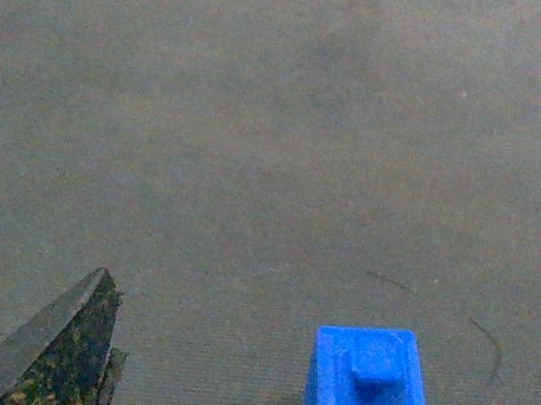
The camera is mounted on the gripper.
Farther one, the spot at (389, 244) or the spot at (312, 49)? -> spot at (312, 49)
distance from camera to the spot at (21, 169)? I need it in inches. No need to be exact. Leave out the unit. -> 16
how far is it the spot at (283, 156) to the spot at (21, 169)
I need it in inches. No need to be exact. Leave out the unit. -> 8
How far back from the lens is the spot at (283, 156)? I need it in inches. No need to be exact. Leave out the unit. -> 17
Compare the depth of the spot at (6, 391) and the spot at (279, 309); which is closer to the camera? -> spot at (6, 391)
